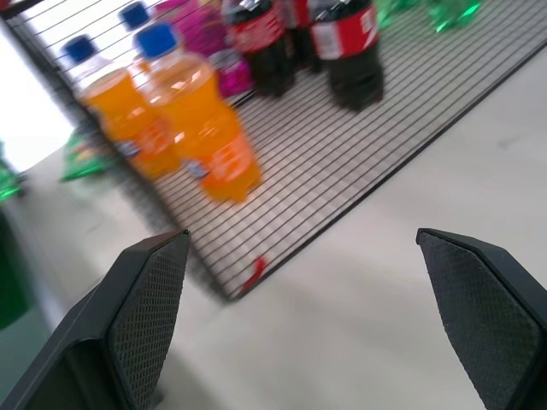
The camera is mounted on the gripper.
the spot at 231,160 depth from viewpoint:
29 cm.
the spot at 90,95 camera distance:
33 cm.
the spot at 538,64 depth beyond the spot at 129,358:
25 cm.
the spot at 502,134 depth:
27 cm.
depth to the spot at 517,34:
35 cm.
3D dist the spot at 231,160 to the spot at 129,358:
24 cm.
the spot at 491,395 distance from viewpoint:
7 cm.
